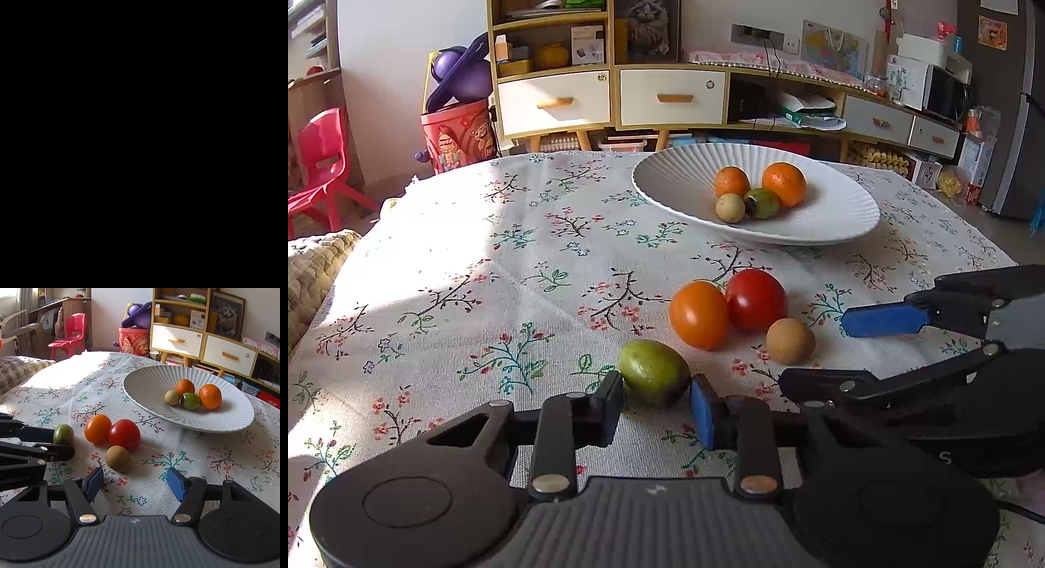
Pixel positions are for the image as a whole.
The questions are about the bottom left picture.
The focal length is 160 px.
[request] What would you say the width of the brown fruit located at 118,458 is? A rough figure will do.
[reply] Approximately 0.03 m.
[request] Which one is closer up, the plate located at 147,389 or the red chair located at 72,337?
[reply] Going with the plate.
